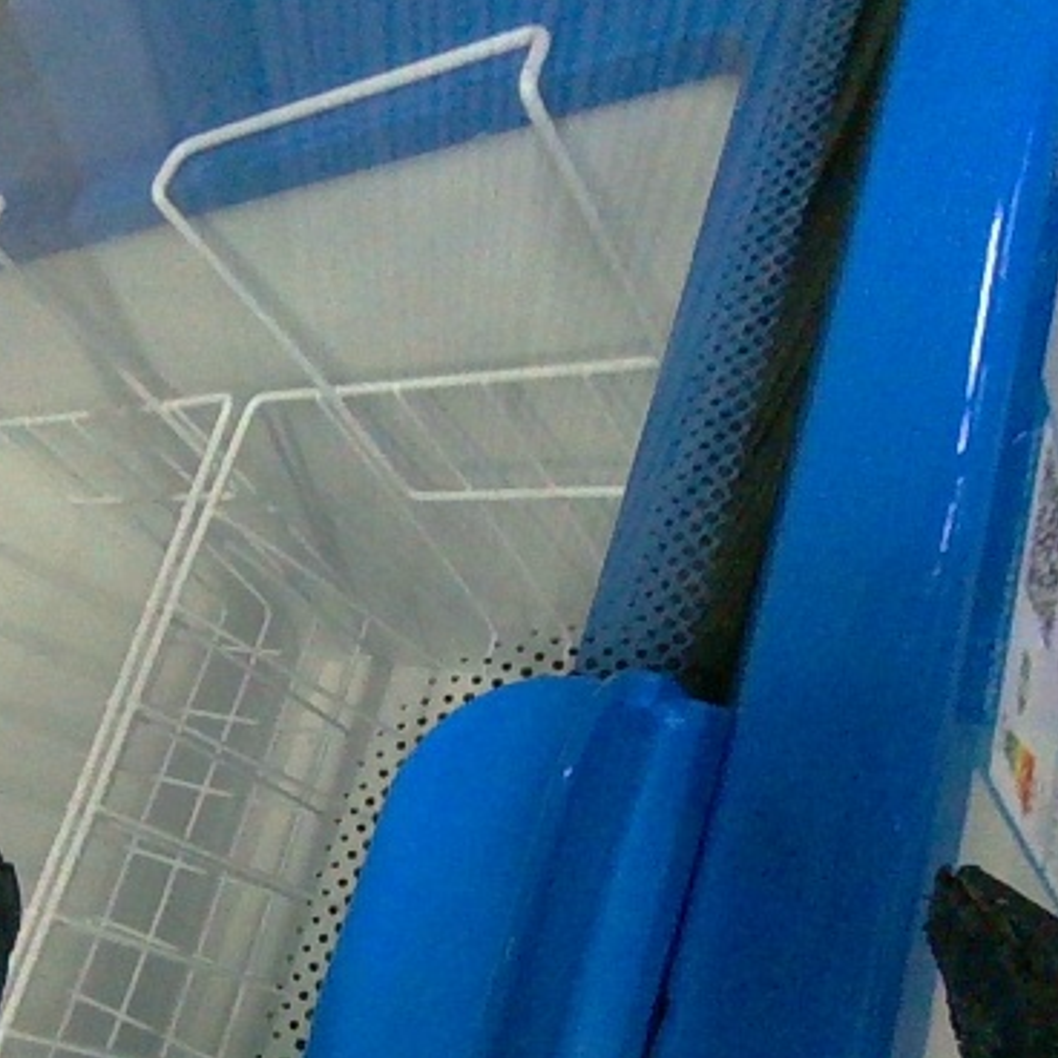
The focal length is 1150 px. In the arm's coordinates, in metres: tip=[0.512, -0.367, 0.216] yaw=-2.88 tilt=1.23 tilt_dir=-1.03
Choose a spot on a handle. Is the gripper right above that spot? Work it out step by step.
Handle: pixel (504, 1013)
Where the gripper would land: (634, 995)
Error right in the image ≈ -0.012 m
Error up in the image ≈ -0.002 m
Image right, in the arm's axes = (cos(yaw), sin(yaw)) = (cos(-2.88), sin(-2.88)) = (-0.966, -0.259)
Image up, in the arm's axes = (-sin(yaw), cos(yaw)) = (0.259, -0.966)
Move = error right × image right + error up × image up = -0.012 × (-0.966, -0.259) + (-0.002) × (0.259, -0.966) = (0.011, 0.005) m
New position = tip + move = (0.512, -0.367) + (0.011, 0.005) = (0.523, -0.362) m
Distance to move = √(0.011² + 0.005²) = 0.012 m
Lined up (within 0.02 m)? 0.012 < 0.02, so yes
